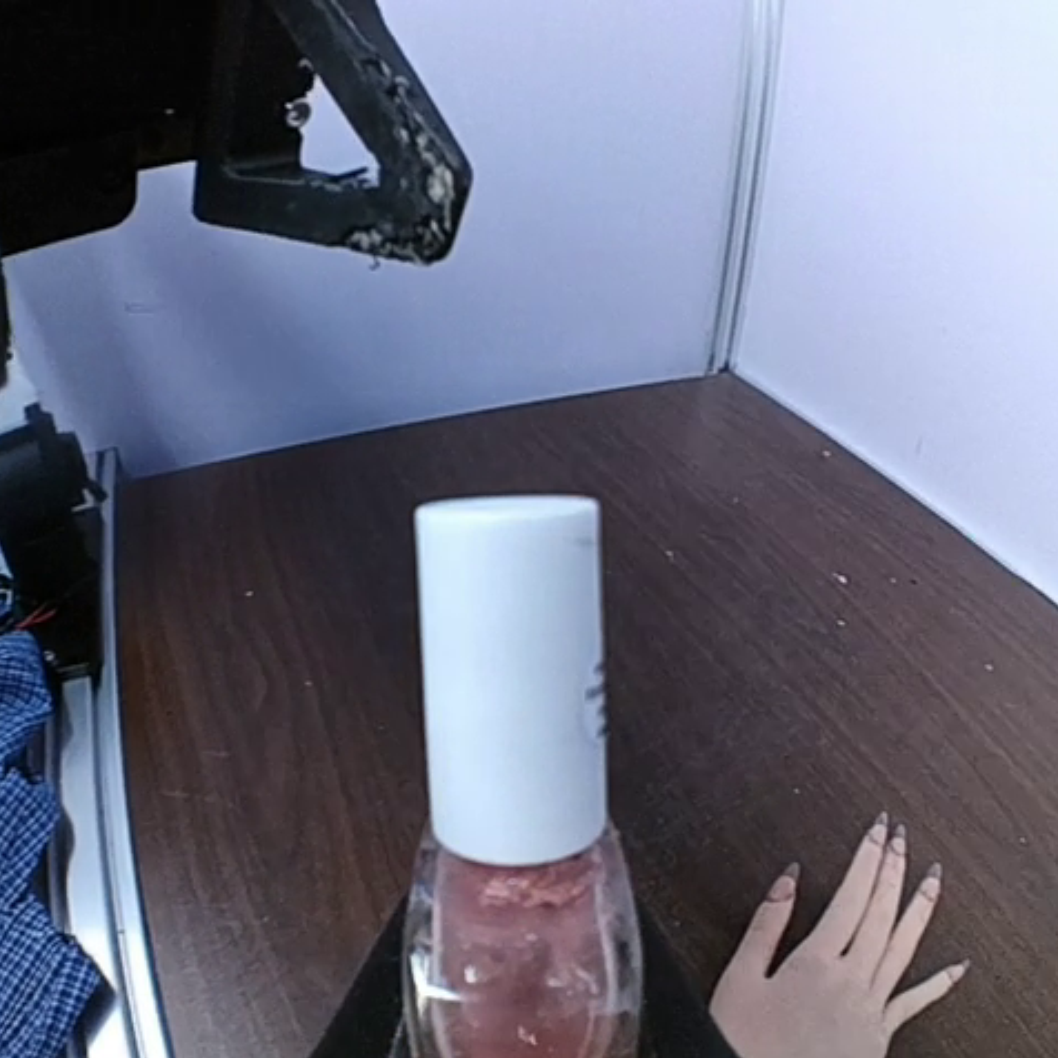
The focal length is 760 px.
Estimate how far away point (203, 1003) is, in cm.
28.0
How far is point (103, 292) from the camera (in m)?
0.59
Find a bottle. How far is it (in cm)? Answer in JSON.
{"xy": [523, 976], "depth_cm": 5.6}
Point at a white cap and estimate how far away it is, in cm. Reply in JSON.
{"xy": [507, 565], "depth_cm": 5.5}
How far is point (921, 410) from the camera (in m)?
0.67
